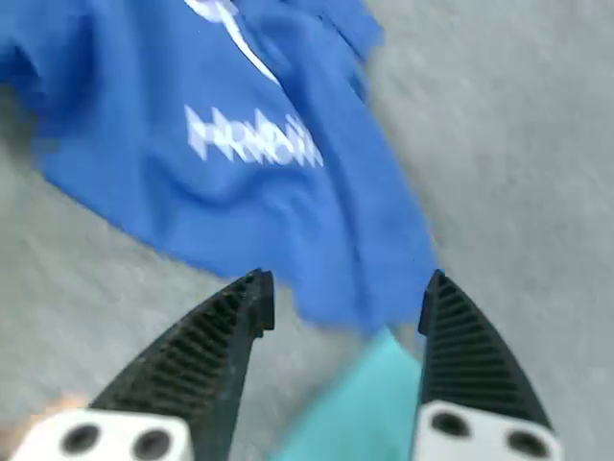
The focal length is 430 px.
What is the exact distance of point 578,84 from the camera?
0.268 metres

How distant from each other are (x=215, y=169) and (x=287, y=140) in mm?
45

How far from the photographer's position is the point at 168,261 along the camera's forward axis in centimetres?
25.8

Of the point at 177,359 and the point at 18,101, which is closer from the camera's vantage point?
the point at 177,359

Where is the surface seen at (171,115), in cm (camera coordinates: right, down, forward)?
(-7.3, -6.1, 24.5)

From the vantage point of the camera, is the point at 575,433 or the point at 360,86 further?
the point at 575,433

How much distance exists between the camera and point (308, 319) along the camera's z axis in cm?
27.4

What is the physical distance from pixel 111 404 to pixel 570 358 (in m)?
0.316

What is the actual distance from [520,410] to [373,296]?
0.643 ft

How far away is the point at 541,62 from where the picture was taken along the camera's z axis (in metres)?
0.263

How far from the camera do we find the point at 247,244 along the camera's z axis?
26.1 cm

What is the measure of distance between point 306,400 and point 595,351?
20.3 centimetres

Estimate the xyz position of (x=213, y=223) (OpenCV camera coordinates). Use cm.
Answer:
(-5.2, -0.1, 25.8)

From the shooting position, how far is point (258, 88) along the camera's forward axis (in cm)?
24.8

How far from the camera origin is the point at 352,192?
263mm

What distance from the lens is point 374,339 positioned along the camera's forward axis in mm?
281

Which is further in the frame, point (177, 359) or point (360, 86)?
point (360, 86)
